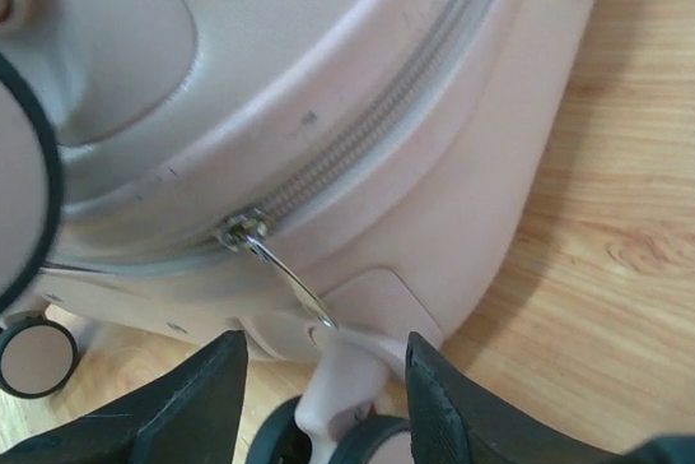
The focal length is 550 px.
If the robot clears objects from left to right in the image, which does it pick first, the shut zip at pixel 381,123 or the smaller wheel at pixel 27,356?
Answer:
The smaller wheel.
If this photo were mirrored by mistake, on which side of the smaller wheel at pixel 27,356 would the shut zip at pixel 381,123 appear, right or left?
Answer:
Left.
To bring the camera into contact with one of the smaller wheel at pixel 27,356 or the shut zip at pixel 381,123, which needs less travel?
Answer:
The shut zip.
